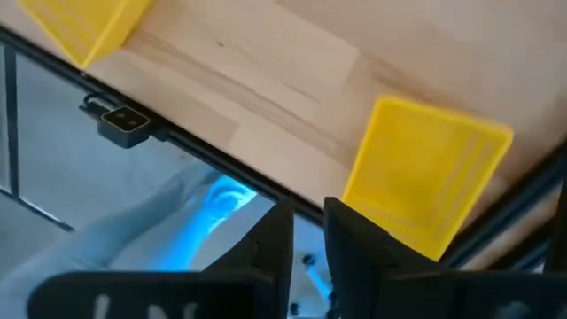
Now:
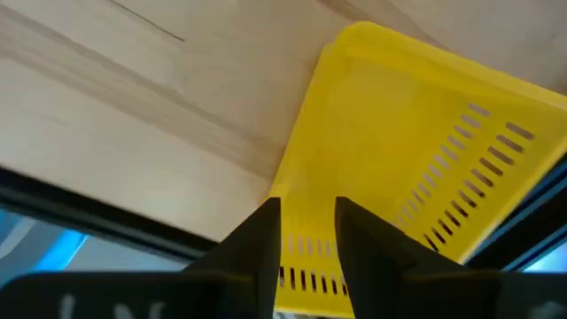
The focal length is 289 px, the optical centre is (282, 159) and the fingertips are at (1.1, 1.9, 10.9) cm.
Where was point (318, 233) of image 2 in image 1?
[382, 204]
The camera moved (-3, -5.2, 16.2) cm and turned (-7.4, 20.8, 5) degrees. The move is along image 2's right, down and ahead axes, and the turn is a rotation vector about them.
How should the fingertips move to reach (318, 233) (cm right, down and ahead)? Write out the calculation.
Match in image 1: (382, 204)
Lens distortion: small
Without the rotation = (382, 204) rotated by (7.4, -20.8, -5) degrees = (275, 161)
Parallax in y = 161 - 233 = -72 px
Pixels from centre = 161 - 159 = 2 px
Depth = (focal length * move down - pixels from centre * move ahead) / parallax = (289 * (-5.2) - 2 * 16.2) / (-72) = (-1502.8 - 32.4) / (-72) = -1535.2 / (-72) = 21.3 cm
Right of the camera = (x - centre x) * depth / focal length = (318 - 282) * 21.3 / 289 = 2.7 cm
Down from the camera = (y - centre y) * depth / focal length = (233 - 159) * 21.3 / 289 = 5.5 cm
From the fingertips = (right, down, depth) - fingertips = (2.7, 5.5, 21.3) - (1.1, 1.9, 10.9) = (1.6, 3.6, 10.4) cm
Between the fingers? no
